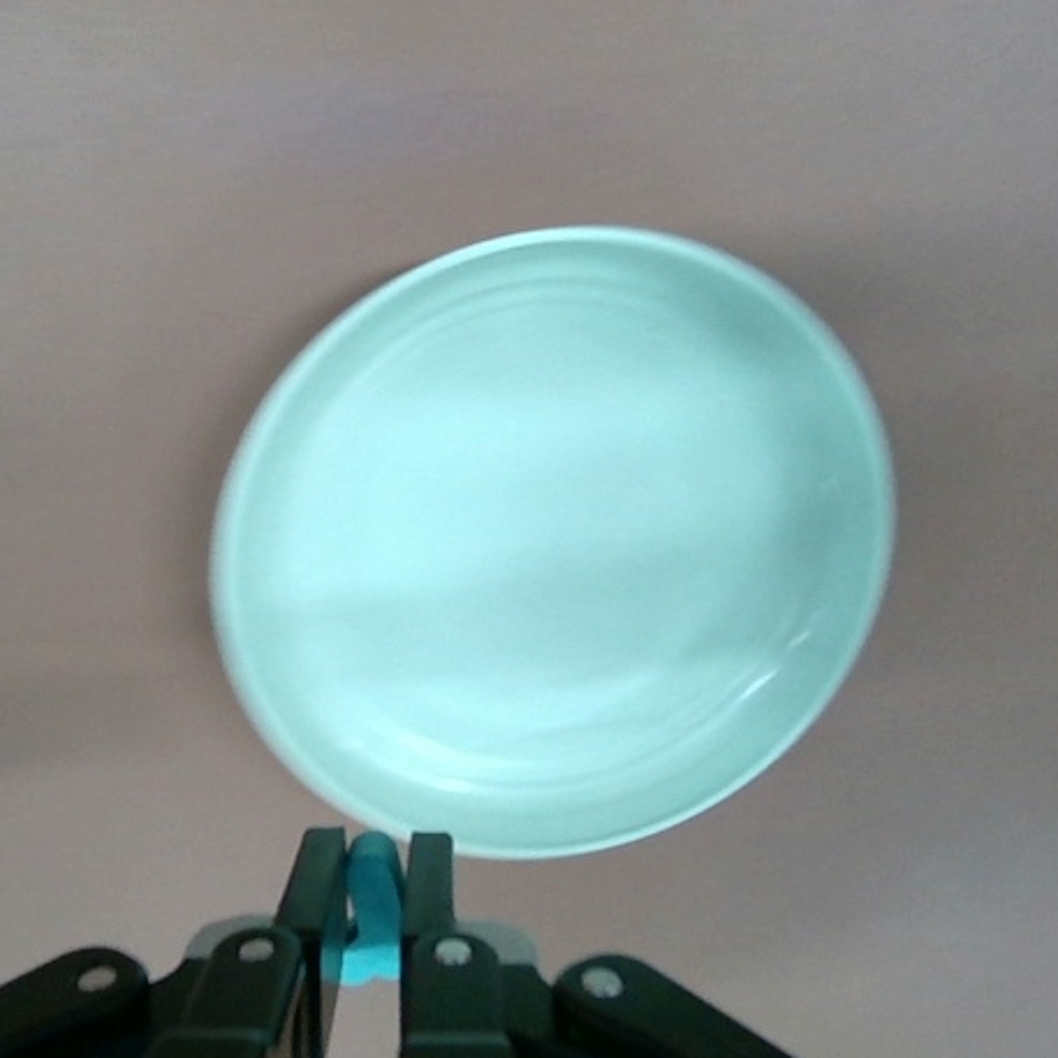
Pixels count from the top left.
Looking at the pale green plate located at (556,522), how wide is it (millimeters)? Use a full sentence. For the pale green plate located at (556,522), the width is 198mm.
